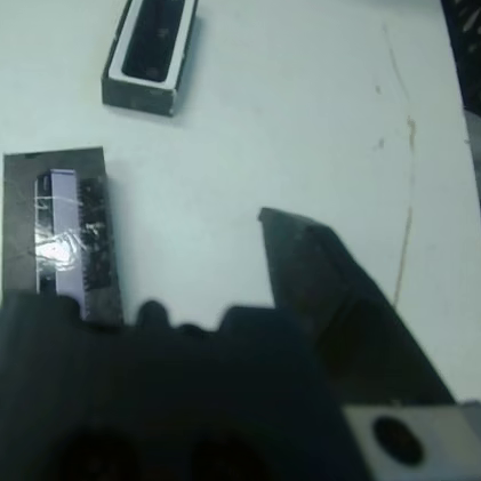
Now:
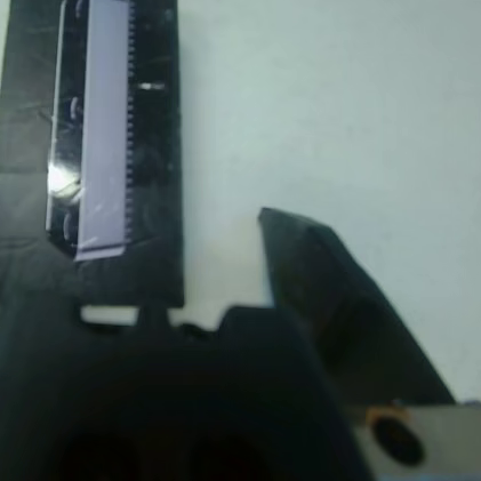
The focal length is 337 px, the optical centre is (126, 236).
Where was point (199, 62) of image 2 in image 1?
[131, 190]
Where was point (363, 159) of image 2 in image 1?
[250, 238]
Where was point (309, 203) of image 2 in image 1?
[216, 275]
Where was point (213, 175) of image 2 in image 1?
[149, 265]
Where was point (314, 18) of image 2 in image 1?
[205, 147]
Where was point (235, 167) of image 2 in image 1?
[163, 257]
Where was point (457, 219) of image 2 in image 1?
hidden
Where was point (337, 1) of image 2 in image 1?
[220, 132]
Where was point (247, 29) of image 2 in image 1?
[160, 162]
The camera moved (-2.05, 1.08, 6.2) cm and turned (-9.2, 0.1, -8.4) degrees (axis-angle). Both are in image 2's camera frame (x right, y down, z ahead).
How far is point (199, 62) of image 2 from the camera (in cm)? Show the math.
In image 1: (131, 190)
Lens distortion: small
Corrected for the turn = (131, 190) rotated by (9.2, -0.1, 8.4) degrees = (142, 135)
Parallax in y = 135 - 62 = 73 px
Pixels from centre = 135 - 236 = -101 px
Depth = (focal length · move down - pixels from centre · move ahead) / parallax = (337 · 1.08 - (-101) · 6.2) / 73 = (363.96 - (-626.2)) / 73 = 990.16 / 73 = 13.6 cm
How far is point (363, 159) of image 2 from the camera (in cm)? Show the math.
In image 1: (250, 238)
Lens distortion: small
Corrected for the turn = (250, 238) rotated by (9.2, -0.1, 8.4) degrees = (253, 202)
Parallax in x = 253 - 363 = -110 px
Pixels from centre = 253 - 126 = 127 px
Depth = (focal length · move right - pixels from centre · move ahead) / parallax = (337 · (-2.05) - 127 · 6.2) / (-110) = (-690.85 - 787.4) / (-110) = -1478.25 / (-110) = 13.4 cm
